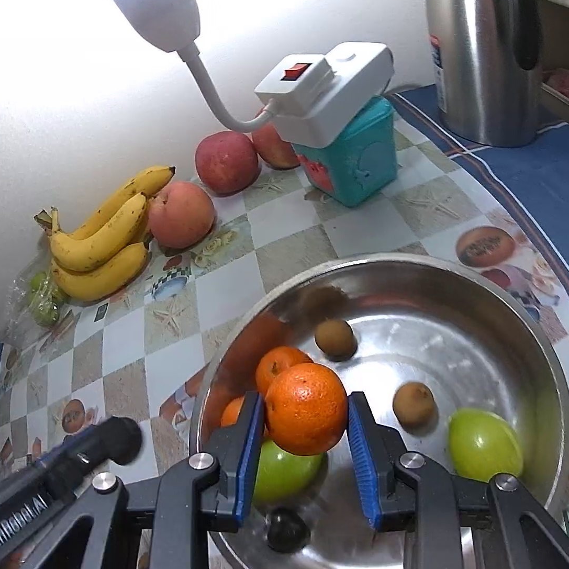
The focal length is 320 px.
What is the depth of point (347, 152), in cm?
22.7
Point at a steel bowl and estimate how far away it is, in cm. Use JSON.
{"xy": [426, 321], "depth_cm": 21.1}
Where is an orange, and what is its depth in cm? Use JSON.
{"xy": [307, 397], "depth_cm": 11.1}
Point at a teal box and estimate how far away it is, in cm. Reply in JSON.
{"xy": [356, 165], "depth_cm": 24.3}
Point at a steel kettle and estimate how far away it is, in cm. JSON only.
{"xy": [502, 118], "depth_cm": 24.0}
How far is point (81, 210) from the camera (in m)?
0.386
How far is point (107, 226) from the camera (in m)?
0.308
